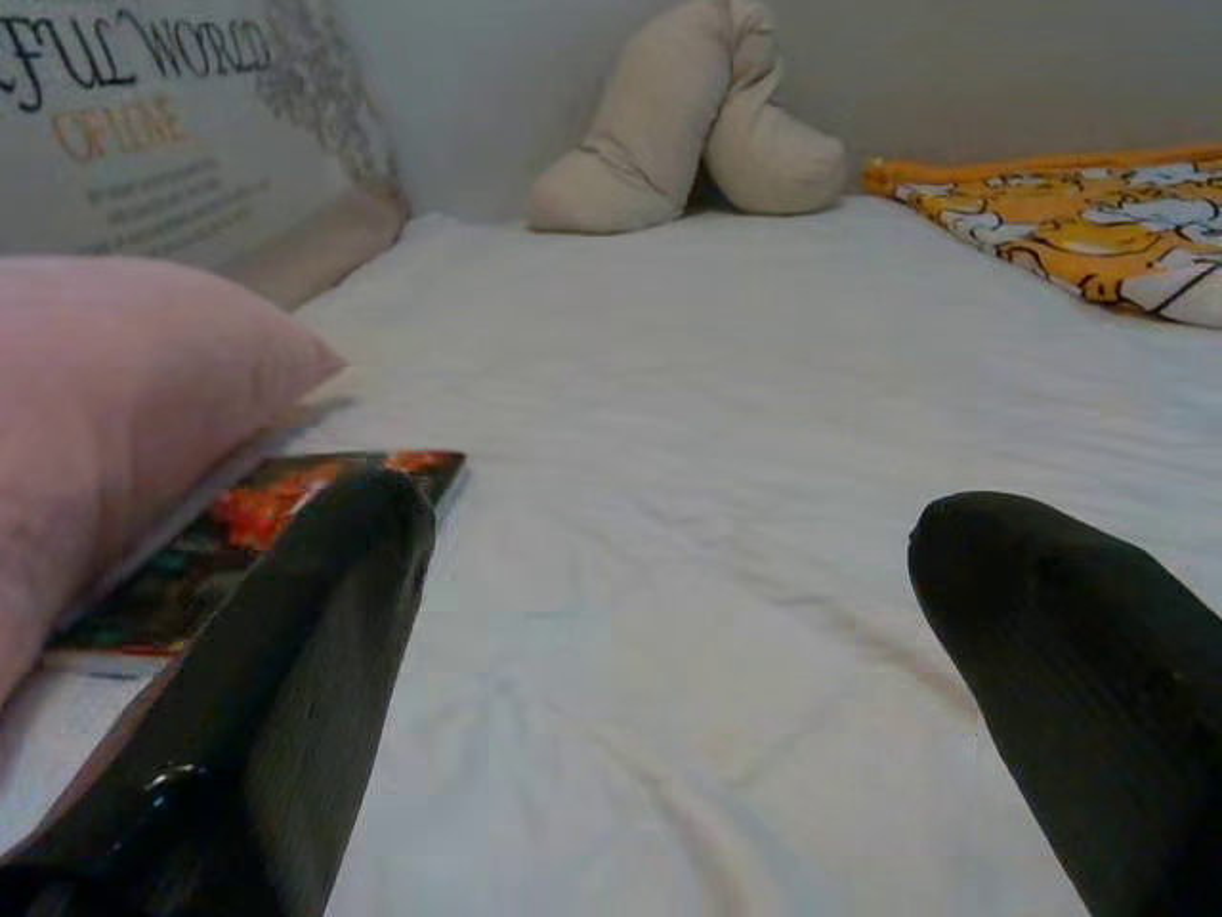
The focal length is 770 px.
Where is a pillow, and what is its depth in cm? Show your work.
Position in the image: (631, 180)
Endpoints: (604, 98), (698, 160)
Size in the image = sqrt((698 - 604)^2 + (160 - 98)^2) = 113 px
Actual size: about 16.2 cm
Distance = focal length * actual size / size in the image = 770 * 16.2 / 113 = 110.4 cm
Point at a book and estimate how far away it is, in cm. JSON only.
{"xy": [146, 621], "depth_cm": 35.6}
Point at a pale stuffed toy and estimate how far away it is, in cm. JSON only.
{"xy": [694, 85], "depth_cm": 105.5}
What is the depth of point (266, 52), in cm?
97.2
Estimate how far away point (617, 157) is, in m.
1.081
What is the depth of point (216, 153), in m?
0.846
